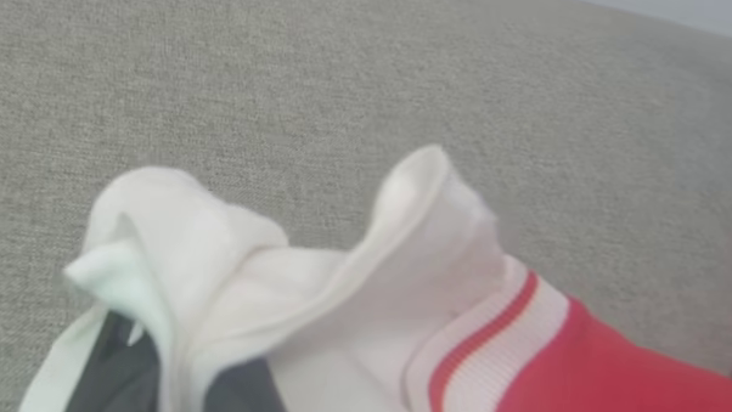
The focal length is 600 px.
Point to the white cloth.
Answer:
(270, 288)

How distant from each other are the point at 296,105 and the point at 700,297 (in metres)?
0.157

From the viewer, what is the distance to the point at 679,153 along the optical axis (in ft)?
0.997

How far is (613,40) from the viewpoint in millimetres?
380

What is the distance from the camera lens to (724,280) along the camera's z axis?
9.90 inches

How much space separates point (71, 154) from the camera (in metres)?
0.167

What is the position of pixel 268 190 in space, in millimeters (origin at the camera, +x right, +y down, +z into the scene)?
(-31, -5, 189)

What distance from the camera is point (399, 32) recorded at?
0.292 m

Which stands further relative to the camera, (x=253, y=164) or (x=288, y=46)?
(x=288, y=46)

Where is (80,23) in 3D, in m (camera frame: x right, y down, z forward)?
(-0.107, -0.071, 0.211)

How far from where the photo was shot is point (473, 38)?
1.034ft

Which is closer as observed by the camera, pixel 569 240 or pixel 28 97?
pixel 28 97

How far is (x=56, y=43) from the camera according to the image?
0.653 feet

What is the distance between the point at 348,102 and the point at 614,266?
0.359 ft

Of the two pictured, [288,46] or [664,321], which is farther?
[288,46]

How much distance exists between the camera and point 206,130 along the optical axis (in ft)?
0.647

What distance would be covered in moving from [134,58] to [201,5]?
0.055m

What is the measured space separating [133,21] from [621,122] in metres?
0.222
